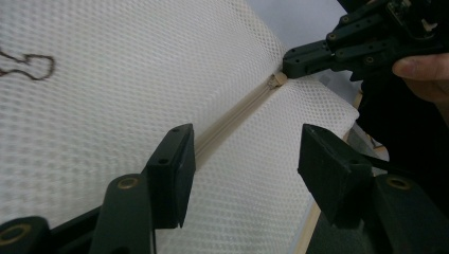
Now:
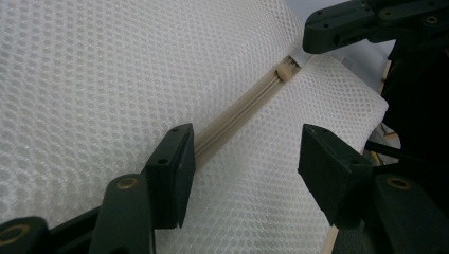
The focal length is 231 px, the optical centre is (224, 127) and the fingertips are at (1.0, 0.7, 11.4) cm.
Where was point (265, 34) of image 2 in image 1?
[254, 57]
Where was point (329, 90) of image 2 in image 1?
[306, 102]
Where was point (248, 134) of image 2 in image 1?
[241, 137]
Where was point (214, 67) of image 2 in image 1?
[214, 81]
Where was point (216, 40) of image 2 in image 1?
[216, 62]
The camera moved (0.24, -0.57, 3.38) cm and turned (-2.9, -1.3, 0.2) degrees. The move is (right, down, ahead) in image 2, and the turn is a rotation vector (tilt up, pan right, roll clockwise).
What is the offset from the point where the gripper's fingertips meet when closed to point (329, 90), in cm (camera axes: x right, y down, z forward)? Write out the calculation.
Same point in image 1: (306, 102)
Lens distortion: small, but there's too little parallax to triangulate reliably
Estimated depth ≈ 17.8 cm
Right of the camera = (x - centre x) * depth / focal length = (329 - 224) * 17.8 / 231 = 8.1 cm
Down from the camera = (y - centre y) * depth / focal length = (90 - 127) * 17.8 / 231 = -2.9 cm
Offset = (right, down, depth) - fingertips = (8.1, -2.9, 17.8) - (1.0, 0.7, 11.4) = (7.1, -3.6, 6.4) cm
Between the fingers? no
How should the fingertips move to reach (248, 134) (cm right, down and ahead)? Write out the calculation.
Same point in image 1: (241, 137)
Lens distortion: small
Corrected for the turn = (241, 137) rotated by (2.9, 1.3, -0.2) degrees = (246, 125)
Parallax in y = 125 - 134 = -9 px, too small to triangulate
Estimated depth ≈ 12.8 cm
Right of the camera = (x - centre x) * depth / focal length = (248 - 224) * 12.8 / 231 = 1.3 cm
Down from the camera = (y - centre y) * depth / focal length = (134 - 127) * 12.8 / 231 = 0.4 cm
Offset = (right, down, depth) - fingertips = (1.3, 0.4, 12.8) - (1.0, 0.7, 11.4) = (0.3, -0.3, 1.4) cm
Between the fingers? maybe
